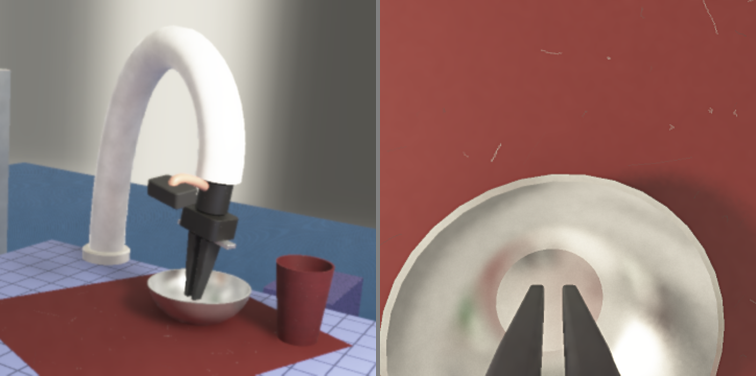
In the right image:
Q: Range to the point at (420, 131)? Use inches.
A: 7.3 inches.
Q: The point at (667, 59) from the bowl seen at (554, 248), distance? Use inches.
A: 5.0 inches.
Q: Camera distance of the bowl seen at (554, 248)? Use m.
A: 0.201 meters.
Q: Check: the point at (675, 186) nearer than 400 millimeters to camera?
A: Yep.
